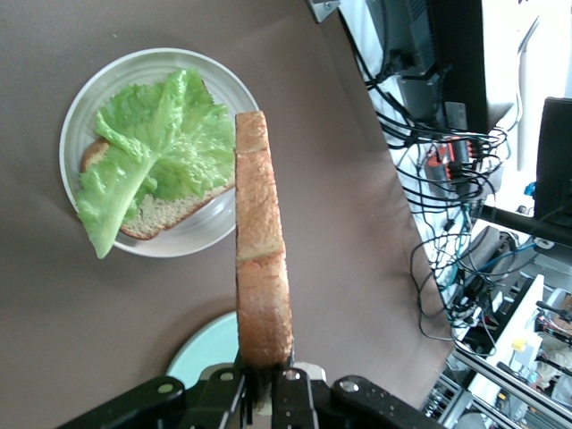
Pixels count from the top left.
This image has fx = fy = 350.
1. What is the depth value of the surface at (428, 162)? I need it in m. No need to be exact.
0.66
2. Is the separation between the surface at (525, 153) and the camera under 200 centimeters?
yes
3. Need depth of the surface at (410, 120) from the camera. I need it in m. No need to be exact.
0.53
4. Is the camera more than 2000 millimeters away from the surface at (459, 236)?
no
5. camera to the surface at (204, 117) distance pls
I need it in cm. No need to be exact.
32
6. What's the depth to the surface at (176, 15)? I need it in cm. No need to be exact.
31
